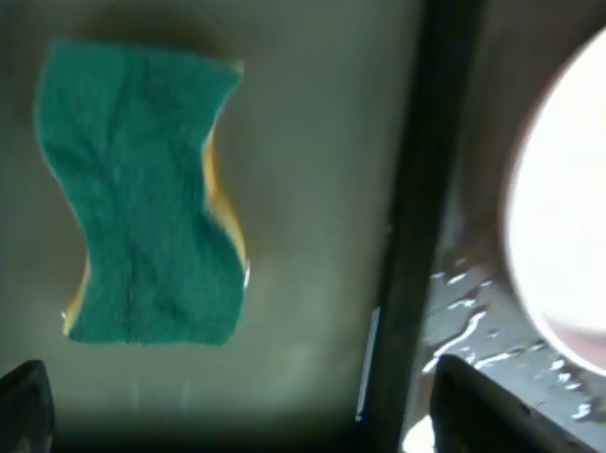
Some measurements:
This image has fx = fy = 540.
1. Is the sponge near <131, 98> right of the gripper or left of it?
Left
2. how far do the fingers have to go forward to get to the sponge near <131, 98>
11.8 cm
